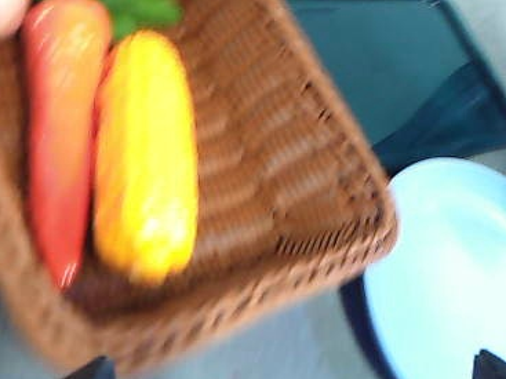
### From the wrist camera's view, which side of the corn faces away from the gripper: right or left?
Left.

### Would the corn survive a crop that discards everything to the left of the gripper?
No.

